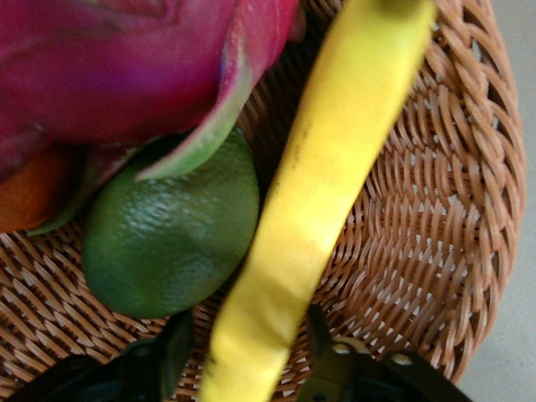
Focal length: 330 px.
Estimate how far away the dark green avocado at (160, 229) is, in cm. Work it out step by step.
Physical size ≈ 6.6 cm
Edges: (82, 244), (258, 211)
Apparent size = sqrt((258 - 82)^2 + (244 - 211)^2) = 179 px
Distance from the camera = focal length * physical size / apparent size = 330 * 6.6 / 179 = 12.2 cm
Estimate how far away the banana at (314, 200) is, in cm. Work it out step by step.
Physical size ≈ 3.3 cm
Edges: (272, 182), (348, 214)
Apparent size = sqrt((348 - 272)^2 + (214 - 182)^2) = 82 px
Distance from the camera = focal length * physical size / apparent size = 330 * 3.3 / 82 = 13.3 cm
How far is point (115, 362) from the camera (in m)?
0.111
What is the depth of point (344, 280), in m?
0.171
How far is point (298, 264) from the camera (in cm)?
12.8
